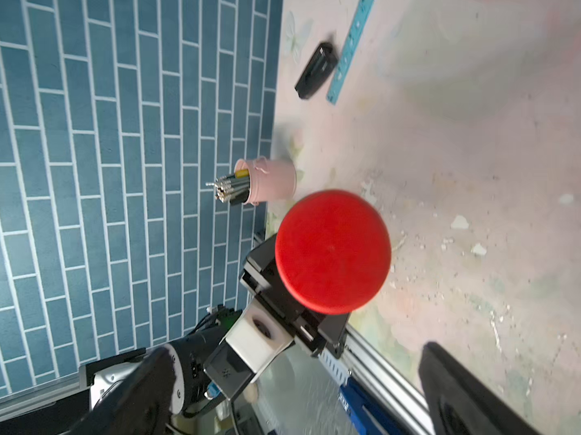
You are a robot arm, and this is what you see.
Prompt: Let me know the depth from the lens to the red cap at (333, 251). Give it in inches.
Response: 6 inches

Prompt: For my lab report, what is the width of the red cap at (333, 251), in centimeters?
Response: 6 centimeters

